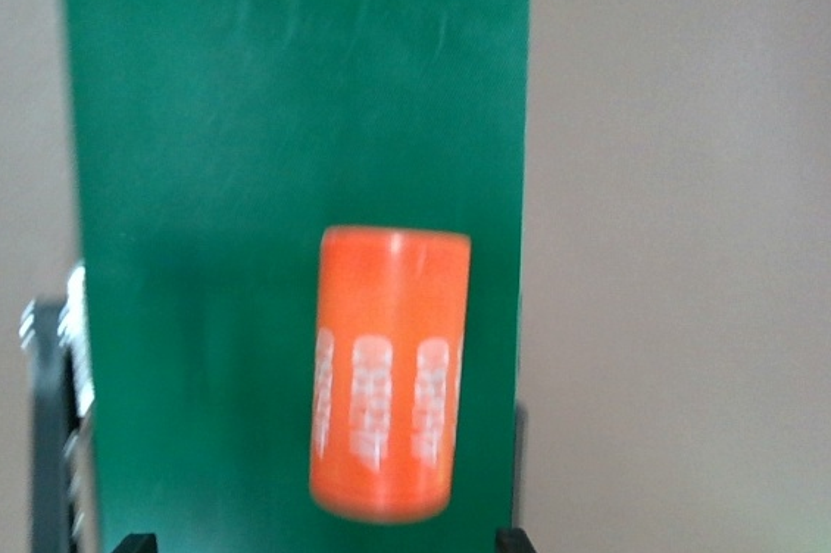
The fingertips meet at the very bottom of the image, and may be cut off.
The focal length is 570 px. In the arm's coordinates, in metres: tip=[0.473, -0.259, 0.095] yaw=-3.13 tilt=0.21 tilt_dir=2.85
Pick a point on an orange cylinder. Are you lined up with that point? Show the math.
Orange cylinder: pixel (389, 394)
Spot straight below the gripper: (315, 484)
Offset right in the picture ~ 0.018 m
Offset up in the picture ~ 0.042 m
Picture right, in the arm's axes = (cos(yaw), sin(yaw)) = (cos(-3.13), sin(-3.13)) = (-1.000, -0.012)
Picture up, in the arm's axes = (-sin(yaw), cos(yaw)) = (0.012, -1.000)
Move = offset right * picture right + offset up * picture up = 0.018 * (-1.000, -0.012) + 0.042 * (0.012, -1.000) = (-0.017, -0.042) m
New position = tip + move = (0.473, -0.259) + (-0.017, -0.042) = (0.456, -0.301) m
Length of the move = sqrt((-0.017)**2 + (-0.042)**2) = 0.045 m
Lined up (within 0.02 m)? 0.045 >= 0.02, so no
